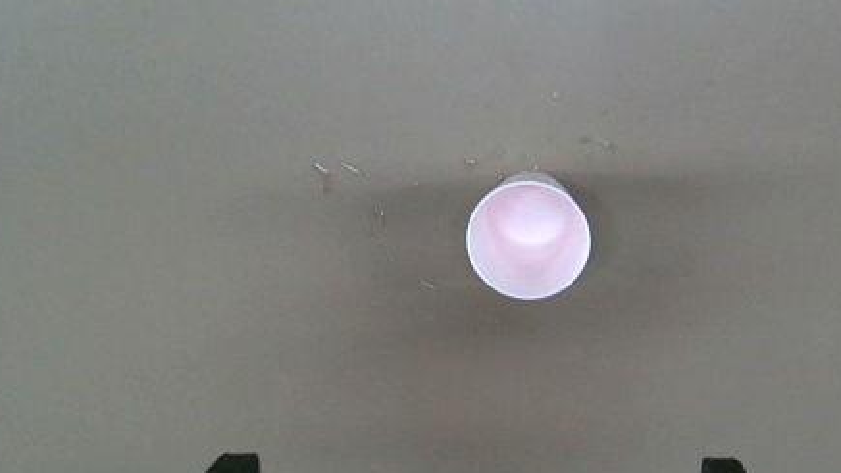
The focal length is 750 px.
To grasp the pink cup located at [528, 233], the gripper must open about 86 mm.
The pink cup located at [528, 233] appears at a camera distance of 533 mm.
